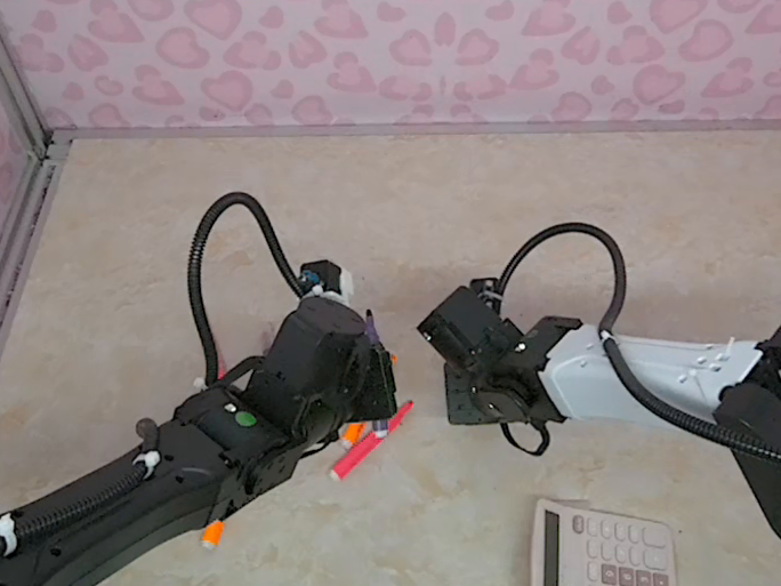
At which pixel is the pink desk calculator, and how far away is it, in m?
(600, 574), 0.823 m
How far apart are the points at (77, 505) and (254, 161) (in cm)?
74.5
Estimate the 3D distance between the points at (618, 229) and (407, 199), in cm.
28.3
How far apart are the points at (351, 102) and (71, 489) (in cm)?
79.6
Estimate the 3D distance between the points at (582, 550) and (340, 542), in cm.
24.1
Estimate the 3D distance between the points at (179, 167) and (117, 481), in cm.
72.5
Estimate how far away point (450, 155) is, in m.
1.211
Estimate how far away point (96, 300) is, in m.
1.053
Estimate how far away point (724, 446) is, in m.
0.491
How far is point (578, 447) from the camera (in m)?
0.929
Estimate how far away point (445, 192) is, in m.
1.164
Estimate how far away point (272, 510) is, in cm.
88.6
